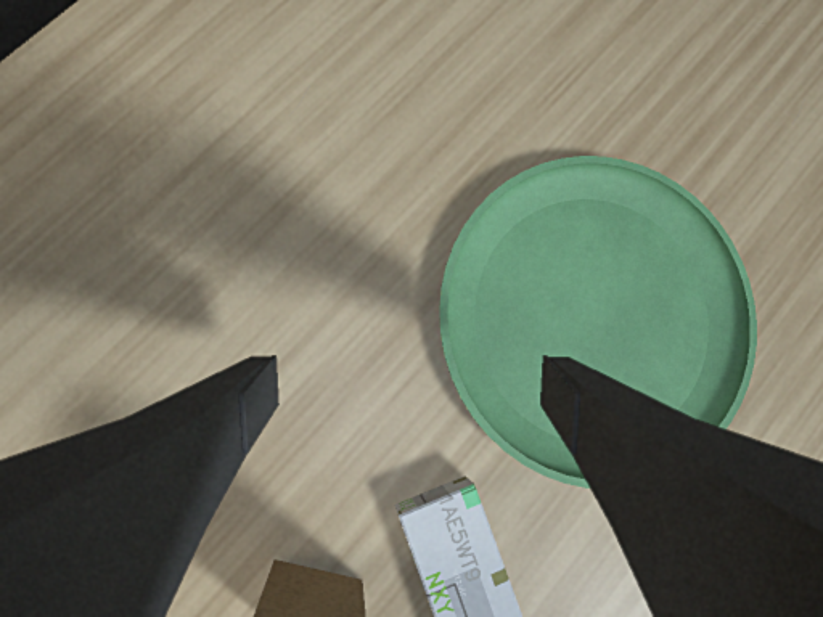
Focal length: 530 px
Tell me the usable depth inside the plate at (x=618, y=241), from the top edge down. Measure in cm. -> 0.8 cm
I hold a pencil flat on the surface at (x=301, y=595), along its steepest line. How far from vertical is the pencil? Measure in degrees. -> 0 degrees
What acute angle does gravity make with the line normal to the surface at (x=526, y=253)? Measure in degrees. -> 0 degrees
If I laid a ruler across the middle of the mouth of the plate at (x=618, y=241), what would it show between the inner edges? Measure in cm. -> 13.2 cm
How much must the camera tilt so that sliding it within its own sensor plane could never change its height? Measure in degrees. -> 10 degrees
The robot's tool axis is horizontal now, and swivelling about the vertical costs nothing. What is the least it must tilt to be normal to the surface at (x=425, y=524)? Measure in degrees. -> 90 degrees
